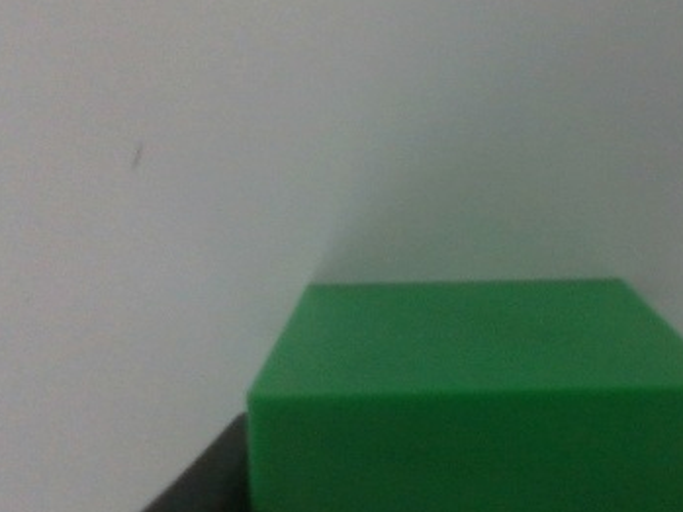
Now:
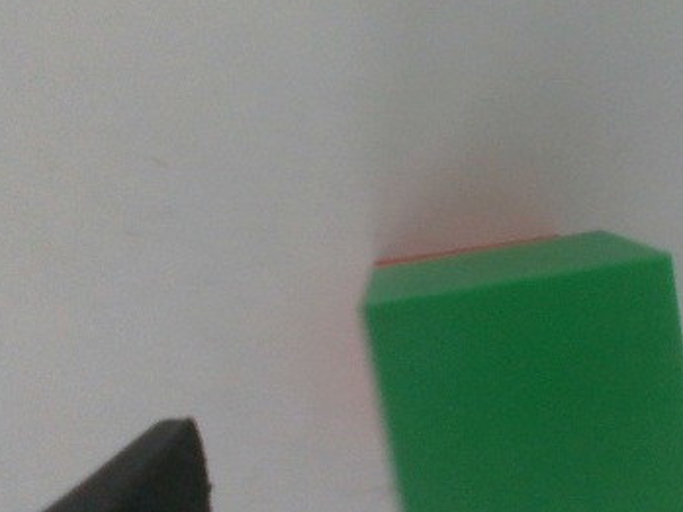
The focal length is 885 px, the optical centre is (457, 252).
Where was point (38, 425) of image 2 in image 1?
out of view
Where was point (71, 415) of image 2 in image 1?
out of view
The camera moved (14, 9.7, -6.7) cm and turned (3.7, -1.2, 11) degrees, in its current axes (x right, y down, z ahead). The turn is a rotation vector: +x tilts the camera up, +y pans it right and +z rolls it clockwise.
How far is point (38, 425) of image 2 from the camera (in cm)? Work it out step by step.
Match in image 1: out of view, so can't triangulate
Estimated depth ≈ 21.9 cm
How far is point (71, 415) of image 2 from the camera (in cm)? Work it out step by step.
Match in image 1: out of view, so can't triangulate
Estimated depth ≈ 22.0 cm
